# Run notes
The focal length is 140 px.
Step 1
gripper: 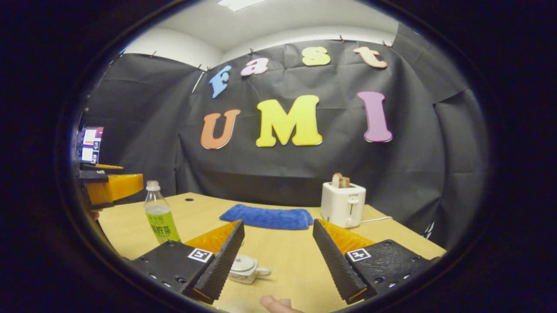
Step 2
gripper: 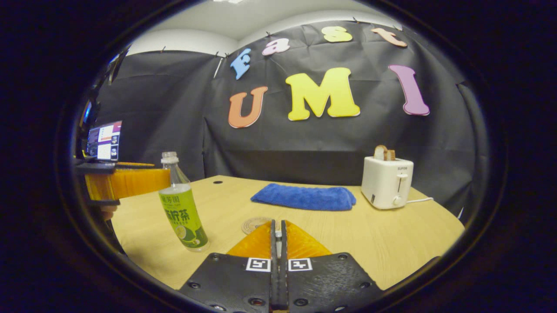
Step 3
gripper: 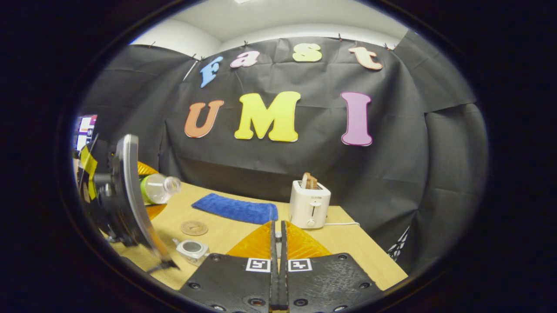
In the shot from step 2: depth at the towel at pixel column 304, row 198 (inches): 18.2
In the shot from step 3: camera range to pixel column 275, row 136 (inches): 27.3
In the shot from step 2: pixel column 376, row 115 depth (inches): 18.2
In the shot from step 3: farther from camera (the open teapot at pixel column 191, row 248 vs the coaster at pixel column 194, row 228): coaster
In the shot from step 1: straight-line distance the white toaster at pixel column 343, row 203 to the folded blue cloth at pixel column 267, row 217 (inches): 11.7
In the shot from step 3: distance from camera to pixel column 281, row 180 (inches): 27.0
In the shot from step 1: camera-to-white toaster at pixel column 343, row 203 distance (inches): 15.3
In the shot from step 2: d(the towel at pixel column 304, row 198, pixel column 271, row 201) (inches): 4.6
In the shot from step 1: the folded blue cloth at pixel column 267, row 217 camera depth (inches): 20.4
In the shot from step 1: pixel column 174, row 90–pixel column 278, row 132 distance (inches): 49.0
